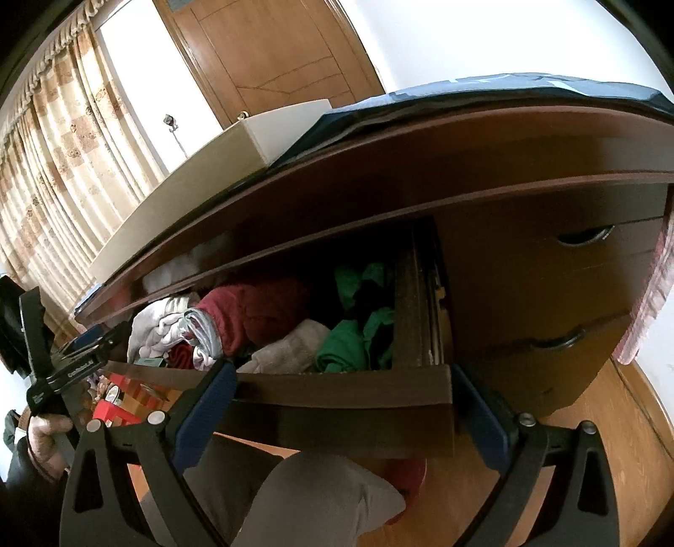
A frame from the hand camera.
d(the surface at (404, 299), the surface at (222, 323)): 13 cm
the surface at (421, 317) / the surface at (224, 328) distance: 14 cm
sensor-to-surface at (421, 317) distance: 11 cm
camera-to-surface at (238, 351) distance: 18 cm
